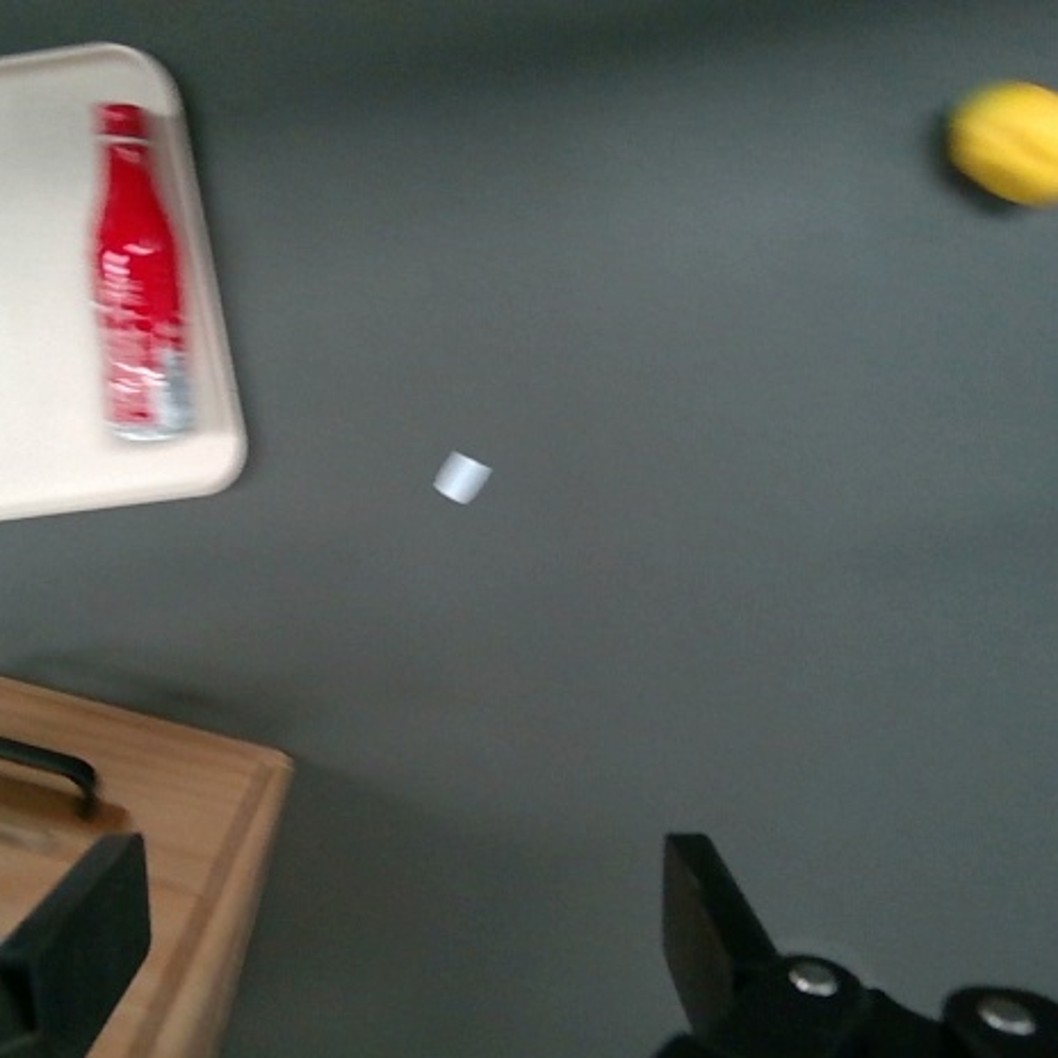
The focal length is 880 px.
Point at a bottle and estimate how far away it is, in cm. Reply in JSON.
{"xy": [137, 261], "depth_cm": 52.5}
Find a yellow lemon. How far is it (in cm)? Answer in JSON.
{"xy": [1024, 142], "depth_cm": 49.4}
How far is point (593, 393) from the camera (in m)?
0.573
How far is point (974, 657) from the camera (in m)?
0.627
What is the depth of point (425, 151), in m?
0.533
